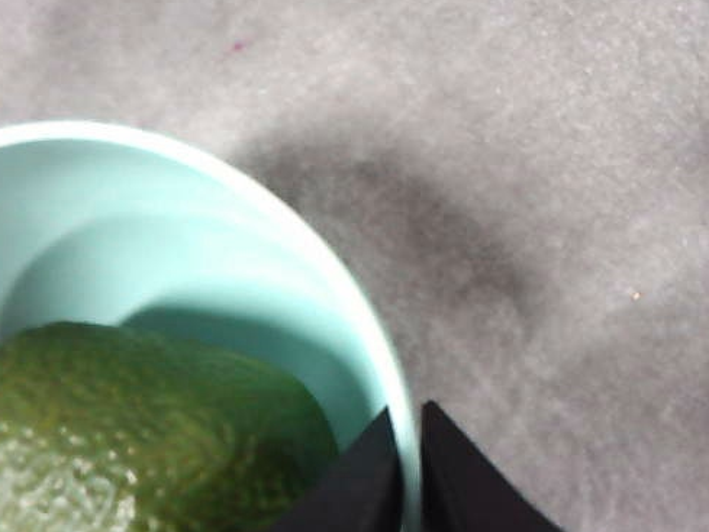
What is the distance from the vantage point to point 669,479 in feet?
0.454

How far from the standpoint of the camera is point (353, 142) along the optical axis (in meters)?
0.155

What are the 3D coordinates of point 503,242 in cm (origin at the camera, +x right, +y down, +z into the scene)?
(3.4, -0.5, 14.7)

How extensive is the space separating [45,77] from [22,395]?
9.0cm

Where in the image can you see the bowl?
[297, 255]

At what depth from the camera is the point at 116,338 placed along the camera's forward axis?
13.7 cm

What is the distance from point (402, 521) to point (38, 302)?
102 millimetres

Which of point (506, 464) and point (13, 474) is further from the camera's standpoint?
point (506, 464)

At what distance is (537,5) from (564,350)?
0.254 feet

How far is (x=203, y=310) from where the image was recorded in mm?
159

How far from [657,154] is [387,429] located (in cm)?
8.5

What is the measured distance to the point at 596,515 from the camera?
143 mm

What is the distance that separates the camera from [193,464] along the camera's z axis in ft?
0.389

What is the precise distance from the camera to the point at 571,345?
14.3 centimetres

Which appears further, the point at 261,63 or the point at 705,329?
the point at 261,63

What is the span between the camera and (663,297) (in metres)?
0.138

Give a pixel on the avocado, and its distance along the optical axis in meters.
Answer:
[123, 466], 0.118 meters

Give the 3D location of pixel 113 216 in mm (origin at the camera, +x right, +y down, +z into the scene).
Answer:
(-53, -11, 149)

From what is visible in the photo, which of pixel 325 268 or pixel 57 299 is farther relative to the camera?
pixel 57 299
